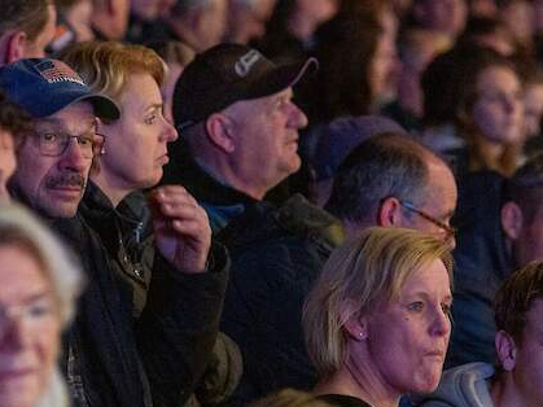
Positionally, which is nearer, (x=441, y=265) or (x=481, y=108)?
(x=441, y=265)

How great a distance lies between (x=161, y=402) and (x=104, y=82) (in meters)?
0.80

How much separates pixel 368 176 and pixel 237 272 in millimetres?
668

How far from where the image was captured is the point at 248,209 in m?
9.61

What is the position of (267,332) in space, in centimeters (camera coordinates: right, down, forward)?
(-1, 30, 908)

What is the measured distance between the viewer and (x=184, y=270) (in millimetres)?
7935

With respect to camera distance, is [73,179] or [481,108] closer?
[73,179]

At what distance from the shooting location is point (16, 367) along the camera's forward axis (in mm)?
4930

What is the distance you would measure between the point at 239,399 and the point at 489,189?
8.62 feet

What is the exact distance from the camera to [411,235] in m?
7.94

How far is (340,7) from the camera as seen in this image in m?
15.8

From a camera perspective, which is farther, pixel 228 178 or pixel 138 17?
pixel 138 17

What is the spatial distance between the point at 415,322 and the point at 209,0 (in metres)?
6.26

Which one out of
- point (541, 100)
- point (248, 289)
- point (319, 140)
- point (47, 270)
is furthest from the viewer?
point (541, 100)

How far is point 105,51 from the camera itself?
28.4 ft

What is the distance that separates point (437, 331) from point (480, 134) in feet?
17.1

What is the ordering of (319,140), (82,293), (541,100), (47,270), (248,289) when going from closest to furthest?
(47,270) → (82,293) → (248,289) → (319,140) → (541,100)

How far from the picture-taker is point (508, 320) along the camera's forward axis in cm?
827

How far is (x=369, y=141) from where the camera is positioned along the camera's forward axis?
32.6ft

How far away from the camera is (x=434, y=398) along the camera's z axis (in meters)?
8.05

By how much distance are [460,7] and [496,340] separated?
10535 mm

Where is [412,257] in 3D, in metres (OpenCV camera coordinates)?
(0.28, 0.11, 7.83)

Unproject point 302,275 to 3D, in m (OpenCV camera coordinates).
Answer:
(0.07, 0.17, 9.19)
